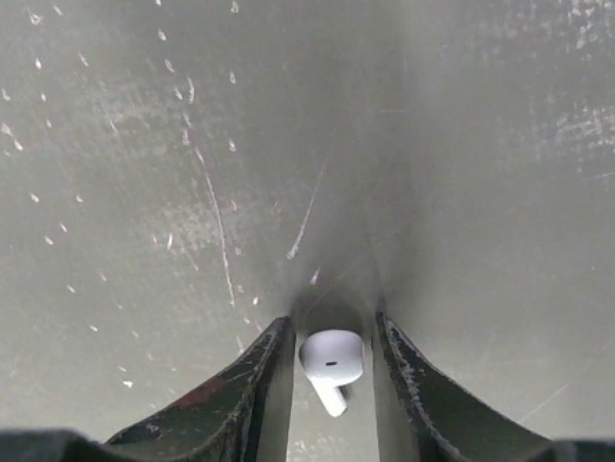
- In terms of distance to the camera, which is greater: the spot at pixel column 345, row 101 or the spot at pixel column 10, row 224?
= spot at pixel column 10, row 224
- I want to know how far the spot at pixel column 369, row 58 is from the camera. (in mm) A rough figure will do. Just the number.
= 118
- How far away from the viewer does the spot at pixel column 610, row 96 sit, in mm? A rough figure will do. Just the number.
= 112
